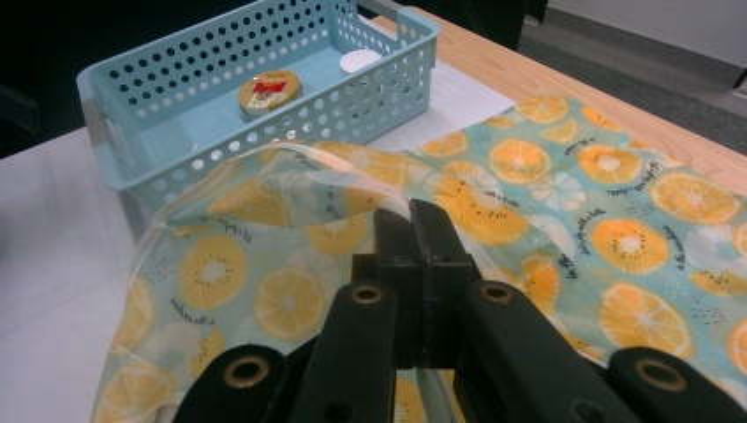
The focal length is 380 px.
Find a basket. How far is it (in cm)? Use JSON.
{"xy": [170, 126], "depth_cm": 43.2}
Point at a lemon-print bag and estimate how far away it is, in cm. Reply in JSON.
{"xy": [592, 224], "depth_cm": 28.0}
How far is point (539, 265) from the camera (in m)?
0.259
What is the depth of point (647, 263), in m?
0.256
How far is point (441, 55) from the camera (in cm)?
49.6
